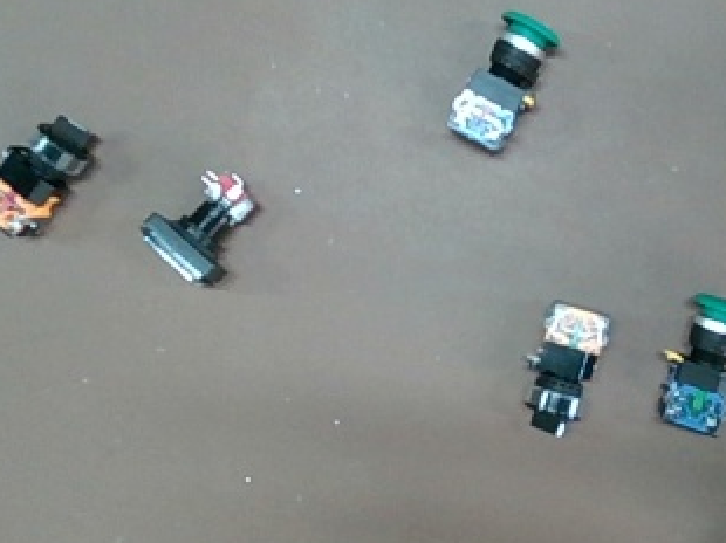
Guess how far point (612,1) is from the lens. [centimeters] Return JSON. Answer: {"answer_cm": 53.6}
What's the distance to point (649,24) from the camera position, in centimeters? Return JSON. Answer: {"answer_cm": 53.2}
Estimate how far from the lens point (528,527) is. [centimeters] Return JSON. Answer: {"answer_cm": 54.9}
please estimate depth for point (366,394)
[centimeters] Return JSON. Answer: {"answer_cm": 56.4}
